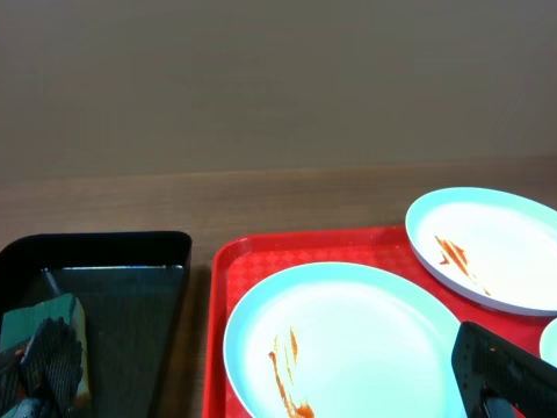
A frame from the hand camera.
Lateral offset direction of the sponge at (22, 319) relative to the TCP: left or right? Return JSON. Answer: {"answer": "left"}
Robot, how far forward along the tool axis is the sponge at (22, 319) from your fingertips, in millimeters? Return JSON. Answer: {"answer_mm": 154}
